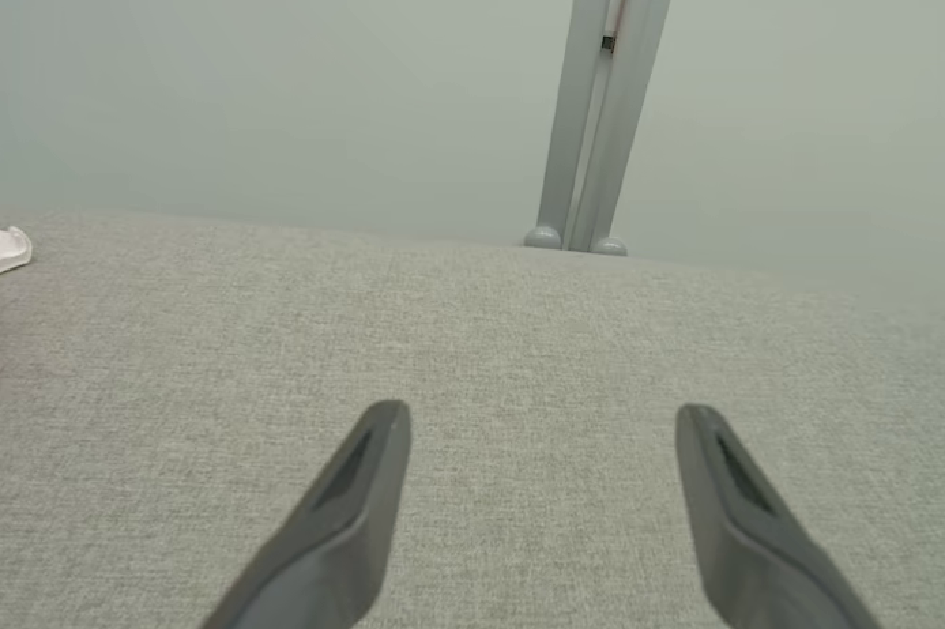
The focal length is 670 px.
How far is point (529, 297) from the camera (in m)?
0.326
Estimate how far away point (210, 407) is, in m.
0.229
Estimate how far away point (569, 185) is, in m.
0.681
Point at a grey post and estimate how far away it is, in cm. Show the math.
Position in the image: (603, 85)
Edges: (561, 74), (646, 91)
Size in pixels = √((646 − 561)² + (91 − 74)²) = 87 px
Actual size ≈ 8.0 cm
Distance = focal length × actual size ÷ size in pixels = 670 × 8.0 ÷ 87 = 61.6 cm
